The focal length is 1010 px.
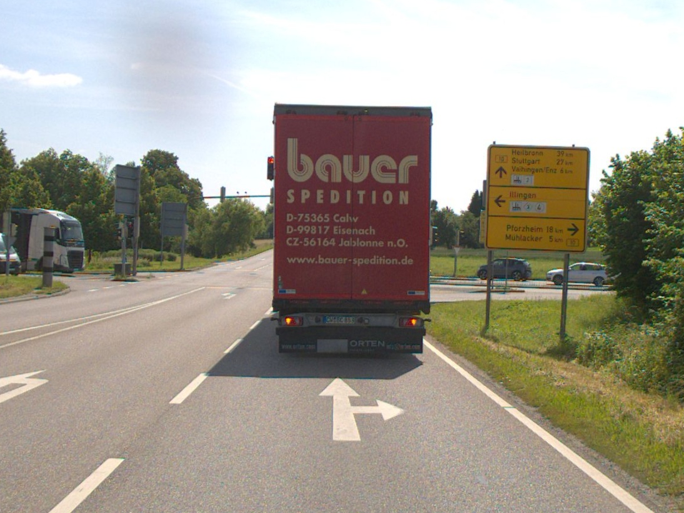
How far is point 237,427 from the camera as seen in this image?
9.47 meters

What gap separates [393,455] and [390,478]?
98cm

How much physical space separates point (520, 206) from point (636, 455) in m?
17.3

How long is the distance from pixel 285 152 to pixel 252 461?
28.9 feet

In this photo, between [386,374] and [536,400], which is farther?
[386,374]

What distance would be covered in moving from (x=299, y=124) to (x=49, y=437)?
27.8ft

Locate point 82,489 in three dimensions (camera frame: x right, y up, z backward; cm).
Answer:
(-173, -148, -675)

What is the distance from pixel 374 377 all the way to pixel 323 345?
2.62 metres

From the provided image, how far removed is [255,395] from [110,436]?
10.1 ft

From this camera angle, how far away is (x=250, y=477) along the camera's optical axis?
23.8 ft

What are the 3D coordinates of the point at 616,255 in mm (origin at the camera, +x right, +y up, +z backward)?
(7165, 19, -26213)

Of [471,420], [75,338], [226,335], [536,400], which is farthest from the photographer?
[226,335]

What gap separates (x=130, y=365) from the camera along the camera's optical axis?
14681 mm

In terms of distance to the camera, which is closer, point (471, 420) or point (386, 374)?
point (471, 420)

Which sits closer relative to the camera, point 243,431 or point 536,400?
point 243,431

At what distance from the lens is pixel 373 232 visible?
1612cm

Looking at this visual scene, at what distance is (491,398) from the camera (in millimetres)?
11719

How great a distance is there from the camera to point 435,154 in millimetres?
15822

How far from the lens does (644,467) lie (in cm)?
779

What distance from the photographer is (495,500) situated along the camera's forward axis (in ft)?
21.7

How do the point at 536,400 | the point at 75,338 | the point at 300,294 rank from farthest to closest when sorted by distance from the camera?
the point at 75,338 → the point at 300,294 → the point at 536,400

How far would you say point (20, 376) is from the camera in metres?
12.9

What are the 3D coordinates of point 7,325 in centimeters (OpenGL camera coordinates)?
(-729, -145, -2207)
